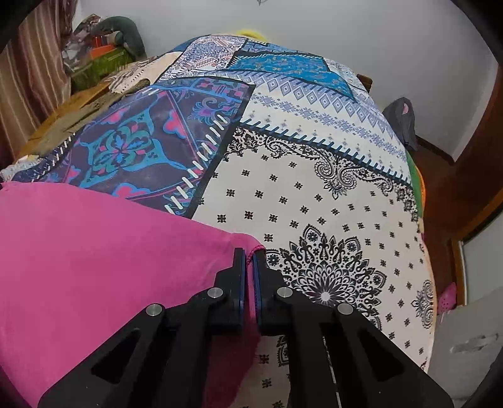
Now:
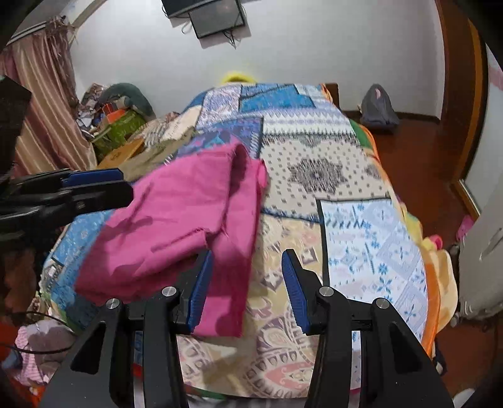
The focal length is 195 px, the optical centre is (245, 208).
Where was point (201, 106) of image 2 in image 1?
[181, 53]
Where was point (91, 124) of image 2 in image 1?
[76, 57]
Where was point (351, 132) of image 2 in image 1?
[407, 178]
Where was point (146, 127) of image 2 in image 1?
[124, 69]
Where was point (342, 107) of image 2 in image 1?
hidden
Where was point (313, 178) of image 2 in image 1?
hidden
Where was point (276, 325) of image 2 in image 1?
out of view
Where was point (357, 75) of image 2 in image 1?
[389, 80]
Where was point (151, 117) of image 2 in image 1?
[140, 58]
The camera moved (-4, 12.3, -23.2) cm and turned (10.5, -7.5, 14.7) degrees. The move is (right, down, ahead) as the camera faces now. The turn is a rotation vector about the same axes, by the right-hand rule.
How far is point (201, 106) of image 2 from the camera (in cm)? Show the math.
In image 1: (181, 53)
Lens distortion: too large to triangulate
Estimated depth ≈ 75.6 cm
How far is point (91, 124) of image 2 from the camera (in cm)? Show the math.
In image 1: (76, 57)
Lens distortion: too large to triangulate
Estimated depth ≈ 138.9 cm
